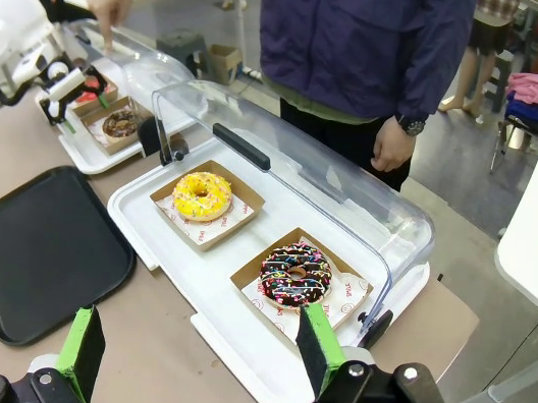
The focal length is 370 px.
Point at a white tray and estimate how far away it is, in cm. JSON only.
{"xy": [262, 358], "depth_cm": 41.8}
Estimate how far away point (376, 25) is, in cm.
49.7
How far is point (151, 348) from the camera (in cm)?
44.8
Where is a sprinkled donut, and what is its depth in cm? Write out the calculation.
Position in the image: (297, 272)
Edges: (261, 285), (329, 266)
Size in the image = sqrt((329 - 261)**2 + (285 - 266)**2) = 71 px
Real size ~ 9.1 cm
Depth = focal length * real size / size in the image = 370 * 9.1 / 71 = 47.4 cm
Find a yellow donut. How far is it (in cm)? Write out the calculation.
Position in the image: (201, 194)
Edges: (173, 196), (231, 196)
Size in the image = 231 - 173 = 58 px
Real size ~ 9.1 cm
Depth = focal length * real size / size in the image = 370 * 9.1 / 58 = 58.1 cm
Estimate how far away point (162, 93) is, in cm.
52.9
